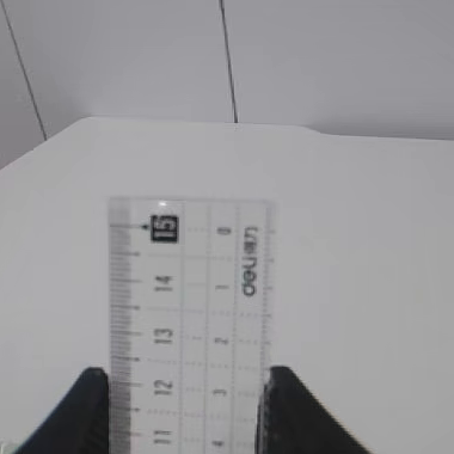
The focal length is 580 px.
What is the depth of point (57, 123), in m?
1.049
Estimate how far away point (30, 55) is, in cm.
97.6
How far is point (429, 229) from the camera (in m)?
0.575
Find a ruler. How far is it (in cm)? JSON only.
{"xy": [190, 261], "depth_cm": 10.3}
